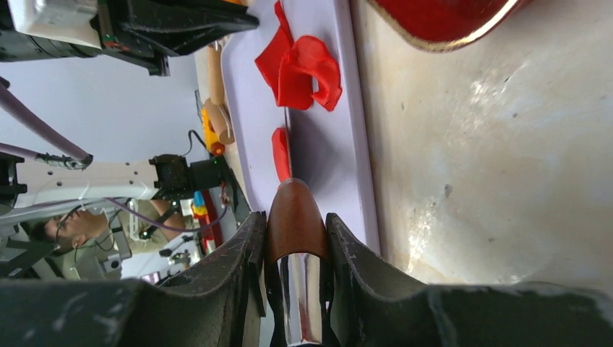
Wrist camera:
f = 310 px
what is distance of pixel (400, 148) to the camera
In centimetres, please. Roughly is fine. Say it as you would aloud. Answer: sixteen centimetres
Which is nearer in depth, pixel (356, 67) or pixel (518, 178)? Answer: pixel (518, 178)
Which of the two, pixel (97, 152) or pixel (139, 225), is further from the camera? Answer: pixel (139, 225)
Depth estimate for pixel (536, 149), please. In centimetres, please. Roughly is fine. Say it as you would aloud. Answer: ten centimetres
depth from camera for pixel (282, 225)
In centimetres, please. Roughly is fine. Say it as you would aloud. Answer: twelve centimetres
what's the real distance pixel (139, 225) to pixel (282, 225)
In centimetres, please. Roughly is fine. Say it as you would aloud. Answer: one hundred six centimetres
